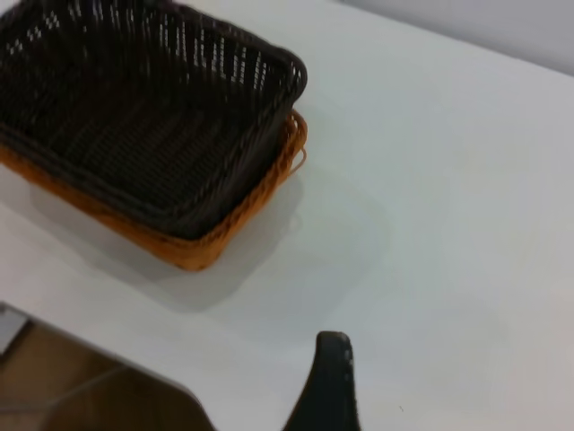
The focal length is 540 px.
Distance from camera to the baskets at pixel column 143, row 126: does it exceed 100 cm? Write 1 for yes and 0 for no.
0

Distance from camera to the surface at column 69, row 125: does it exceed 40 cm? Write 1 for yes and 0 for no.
1

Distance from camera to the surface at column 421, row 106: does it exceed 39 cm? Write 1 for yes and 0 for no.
1

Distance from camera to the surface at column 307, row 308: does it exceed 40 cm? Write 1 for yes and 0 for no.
1

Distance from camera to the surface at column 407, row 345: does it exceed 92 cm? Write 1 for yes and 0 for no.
0

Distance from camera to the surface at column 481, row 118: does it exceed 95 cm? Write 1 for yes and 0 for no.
0

